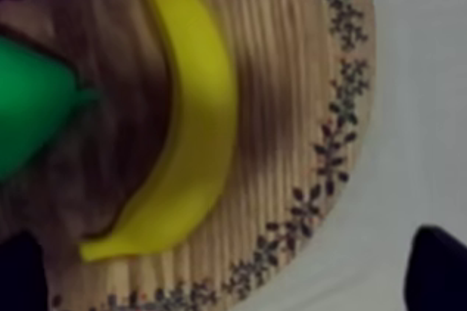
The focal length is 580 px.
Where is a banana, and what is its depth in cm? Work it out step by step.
Location: (173, 202)
Edges: (145, 254), (201, 0)
Size in pixels = √((201 − 145)² + (254 − 0)²) = 260 px
True size ≈ 12.2 cm
Distance from the camera = focal length × true size ÷ size in pixels = 580 × 12.2 ÷ 260 = 27.2 cm
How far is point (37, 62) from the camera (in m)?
0.225
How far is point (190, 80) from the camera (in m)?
0.250
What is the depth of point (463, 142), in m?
0.351
